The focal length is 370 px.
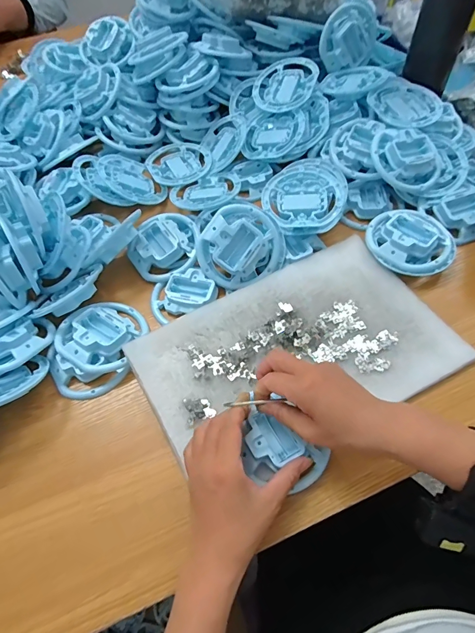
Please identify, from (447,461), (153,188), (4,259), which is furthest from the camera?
(153,188)

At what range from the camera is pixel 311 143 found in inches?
22.21

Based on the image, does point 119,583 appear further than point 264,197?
No

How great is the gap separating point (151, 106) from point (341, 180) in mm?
343

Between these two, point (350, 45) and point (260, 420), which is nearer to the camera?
point (260, 420)

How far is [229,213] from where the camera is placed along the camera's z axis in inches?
18.28

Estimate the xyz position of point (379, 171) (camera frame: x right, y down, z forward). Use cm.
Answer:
(19.3, -19.7, 50.4)

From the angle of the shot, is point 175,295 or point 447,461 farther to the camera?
point 175,295

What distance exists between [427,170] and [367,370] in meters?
0.30

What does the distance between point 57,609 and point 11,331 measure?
0.892ft

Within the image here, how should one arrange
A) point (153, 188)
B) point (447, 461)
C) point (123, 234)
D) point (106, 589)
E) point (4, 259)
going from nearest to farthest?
point (447, 461) → point (106, 589) → point (4, 259) → point (123, 234) → point (153, 188)

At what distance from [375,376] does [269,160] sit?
36.8 centimetres

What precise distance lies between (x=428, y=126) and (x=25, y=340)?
2.011ft

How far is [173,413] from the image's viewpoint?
39.3 centimetres

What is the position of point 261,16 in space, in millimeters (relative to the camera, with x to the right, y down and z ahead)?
(39, -490, 605)

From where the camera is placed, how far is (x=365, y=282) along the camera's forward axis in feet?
1.53

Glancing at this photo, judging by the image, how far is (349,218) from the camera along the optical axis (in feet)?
1.77

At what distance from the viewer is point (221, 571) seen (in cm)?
28.6

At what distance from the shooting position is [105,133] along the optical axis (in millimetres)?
607

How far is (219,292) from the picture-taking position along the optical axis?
48.4 centimetres

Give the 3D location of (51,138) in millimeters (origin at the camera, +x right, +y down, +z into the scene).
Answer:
(-285, -273, 567)

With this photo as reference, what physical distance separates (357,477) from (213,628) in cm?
17.5

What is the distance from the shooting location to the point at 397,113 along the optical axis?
53.5cm
